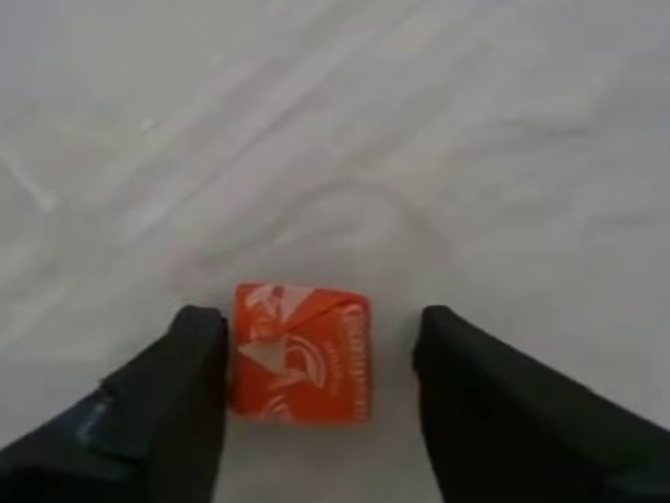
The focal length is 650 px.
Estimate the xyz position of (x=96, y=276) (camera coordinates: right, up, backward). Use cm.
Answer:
(-3.9, -0.4, -10.2)

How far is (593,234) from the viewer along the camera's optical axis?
0.361 ft

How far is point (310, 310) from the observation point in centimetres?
10.0

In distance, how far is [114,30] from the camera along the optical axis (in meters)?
0.10

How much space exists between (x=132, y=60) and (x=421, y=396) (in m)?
0.07

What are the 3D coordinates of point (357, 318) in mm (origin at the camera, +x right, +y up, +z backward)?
(3, -10, -101)

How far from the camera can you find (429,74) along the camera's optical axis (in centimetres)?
11.0

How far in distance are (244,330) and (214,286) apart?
0.034 ft

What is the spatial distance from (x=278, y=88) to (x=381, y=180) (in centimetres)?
2.3

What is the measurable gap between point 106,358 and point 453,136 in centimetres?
6.7

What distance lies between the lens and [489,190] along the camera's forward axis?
109 millimetres

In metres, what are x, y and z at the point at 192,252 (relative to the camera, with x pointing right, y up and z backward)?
(-0.024, 0.000, -0.104)

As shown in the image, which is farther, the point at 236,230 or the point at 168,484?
the point at 236,230

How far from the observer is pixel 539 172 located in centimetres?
11.0

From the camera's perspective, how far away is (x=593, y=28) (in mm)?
114

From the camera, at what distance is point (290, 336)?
0.10m

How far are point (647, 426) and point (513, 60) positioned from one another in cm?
6.3

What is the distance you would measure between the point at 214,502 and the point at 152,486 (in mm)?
46

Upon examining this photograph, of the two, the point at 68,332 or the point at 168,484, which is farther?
the point at 68,332

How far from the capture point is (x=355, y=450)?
0.11m
